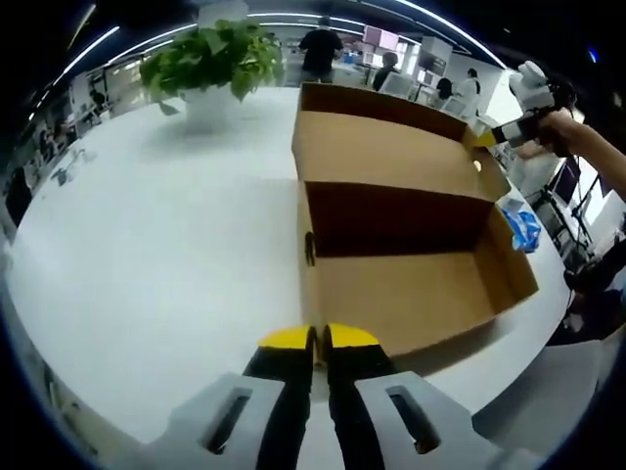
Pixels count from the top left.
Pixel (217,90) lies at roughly 33.4 centimeters from the camera.
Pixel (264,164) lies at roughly 34.9 centimeters from the camera.
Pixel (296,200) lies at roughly 30.0 centimeters from the camera.
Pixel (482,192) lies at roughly 23.8 centimeters from the camera.
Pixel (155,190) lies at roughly 27.4 centimeters from the camera.
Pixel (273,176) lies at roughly 32.9 centimeters from the camera.
